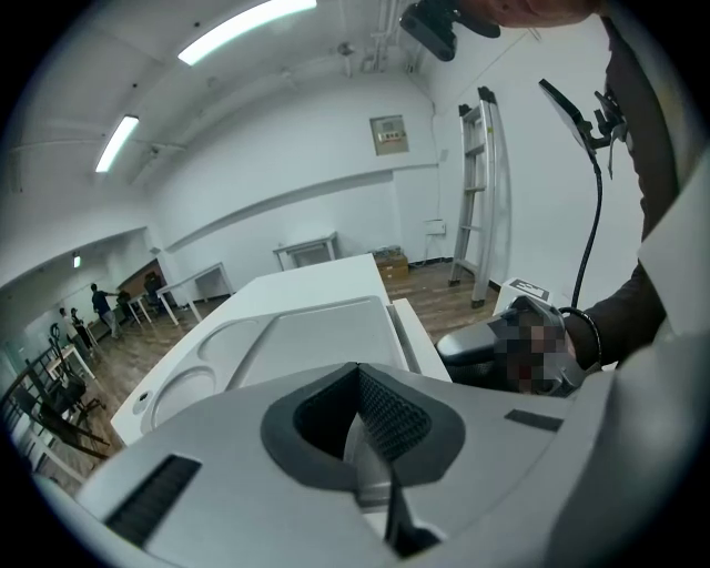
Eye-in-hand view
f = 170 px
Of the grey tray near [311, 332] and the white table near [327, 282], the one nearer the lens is the grey tray.
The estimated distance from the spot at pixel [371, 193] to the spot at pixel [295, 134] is 1.39 meters.
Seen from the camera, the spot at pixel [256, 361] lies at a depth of 0.14 meters.
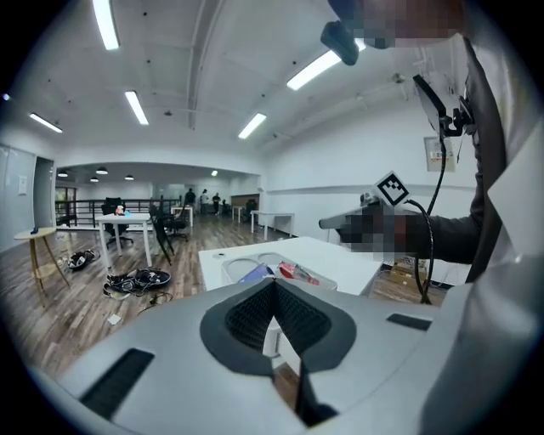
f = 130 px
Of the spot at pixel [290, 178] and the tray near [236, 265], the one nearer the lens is the tray near [236, 265].
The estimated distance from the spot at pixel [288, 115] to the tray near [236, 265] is 3.62 meters.
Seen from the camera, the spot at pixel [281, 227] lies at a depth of 4.29 meters.
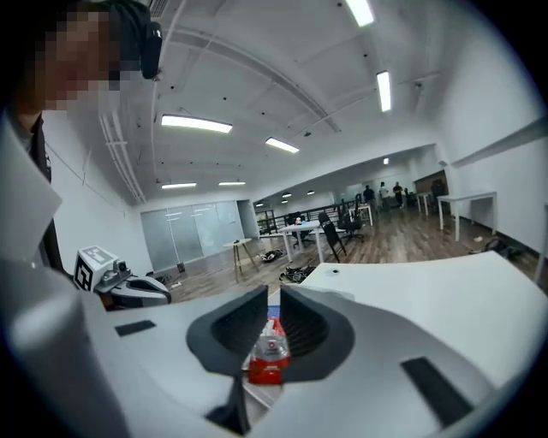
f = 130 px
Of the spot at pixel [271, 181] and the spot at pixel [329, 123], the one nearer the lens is the spot at pixel [329, 123].
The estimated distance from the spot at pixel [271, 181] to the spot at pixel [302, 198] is 1.59 meters.
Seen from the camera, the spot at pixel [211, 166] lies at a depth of 4.73 meters.
